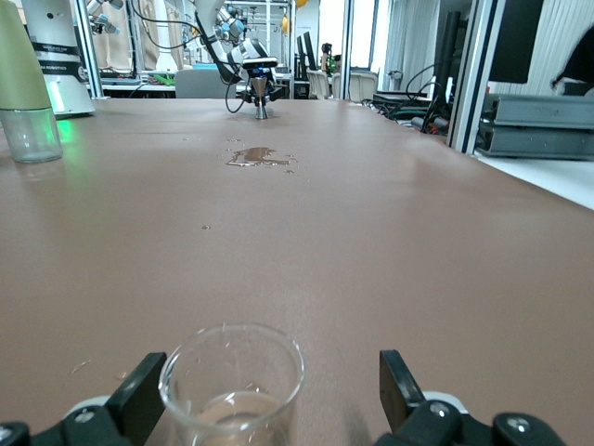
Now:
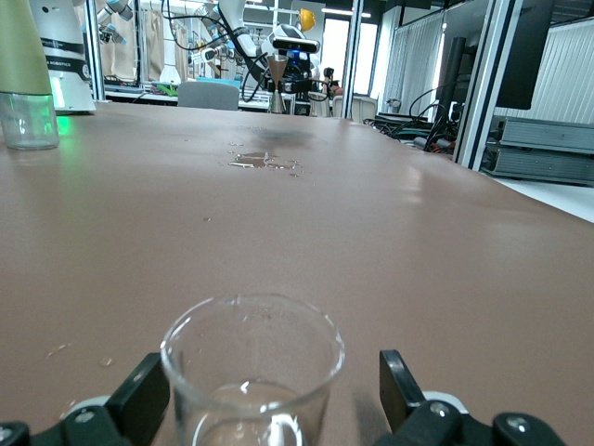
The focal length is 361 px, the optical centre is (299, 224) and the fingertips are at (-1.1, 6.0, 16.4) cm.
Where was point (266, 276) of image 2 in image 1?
[260, 283]
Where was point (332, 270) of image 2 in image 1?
[324, 273]
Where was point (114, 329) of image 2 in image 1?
[126, 344]
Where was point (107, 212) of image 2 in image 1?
[113, 226]
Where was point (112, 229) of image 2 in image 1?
[119, 244]
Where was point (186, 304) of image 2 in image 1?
[187, 317]
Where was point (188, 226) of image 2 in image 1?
[188, 236]
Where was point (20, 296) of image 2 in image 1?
[43, 319]
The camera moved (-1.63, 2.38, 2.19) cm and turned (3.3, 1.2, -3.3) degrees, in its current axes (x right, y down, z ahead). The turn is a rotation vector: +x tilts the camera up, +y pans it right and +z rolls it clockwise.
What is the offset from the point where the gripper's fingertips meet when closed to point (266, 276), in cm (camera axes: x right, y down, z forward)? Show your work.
Same point in image 1: (260, 283)
Lens distortion: small
Without the rotation = (260, 283) rotated by (-3.3, -1.2, 3.3) degrees = (248, 302)
Shift in y = 302 - 276 = 26 px
Pixels from centre = 302 - 224 = 78 px
Depth = (focal length * move down - pixels from centre * move ahead) / shift = (361 * 2.38 - 78 * 2.19) / 26 = (859.18 - 170.82) / 26 = 688.36 / 26 = 26.5 cm
Right of the camera = (x - centre x) * depth / focal length = (266 - 299) * 26.5 / 361 = -2.4 cm
Down from the camera = (y - centre y) * depth / focal length = (276 - 224) * 26.5 / 361 = 3.8 cm
From the fingertips = (right, down, depth) - fingertips = (-2.4, 3.8, 26.5) - (-1.1, 6.0, 16.4) = (-1.3, -2.2, 10.1) cm
Is that point where the fingertips would close? no
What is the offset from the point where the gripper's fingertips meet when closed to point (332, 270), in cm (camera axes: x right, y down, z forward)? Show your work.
Same point in image 1: (324, 273)
Lens distortion: small
Without the rotation = (324, 273) rotated by (-3.3, -1.2, 3.3) degrees = (313, 295)
Shift in y = 295 - 270 = 25 px
Pixels from centre = 295 - 224 = 71 px
Depth = (focal length * move down - pixels from centre * move ahead) / shift = (361 * 2.38 - 71 * 2.19) / 25 = (859.18 - 155.49) / 25 = 703.69 / 25 = 28.1 cm
Right of the camera = (x - centre x) * depth / focal length = (332 - 299) * 28.1 / 361 = 2.6 cm
Down from the camera = (y - centre y) * depth / focal length = (270 - 224) * 28.1 / 361 = 3.6 cm
From the fingertips = (right, down, depth) - fingertips = (2.6, 3.6, 28.1) - (-1.1, 6.0, 16.4) = (3.7, -2.4, 11.7) cm
Is that point where the fingertips would close? no
